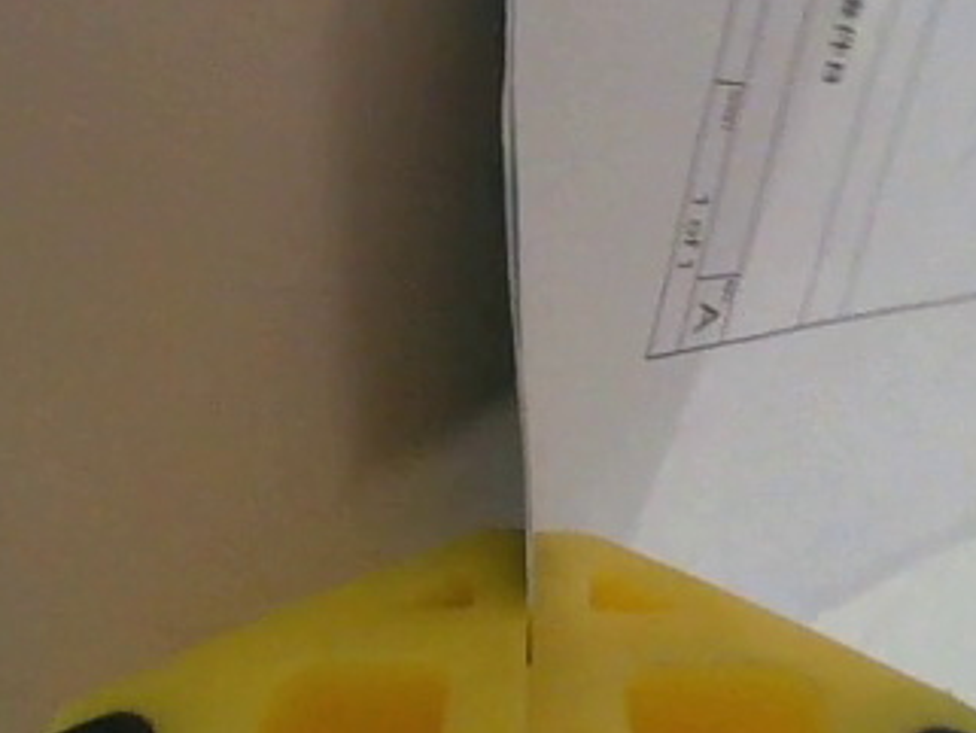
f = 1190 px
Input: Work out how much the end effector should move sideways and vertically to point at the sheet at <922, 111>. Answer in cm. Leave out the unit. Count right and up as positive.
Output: 3.9, 2.4
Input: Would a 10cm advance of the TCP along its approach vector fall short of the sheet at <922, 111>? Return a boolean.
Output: false
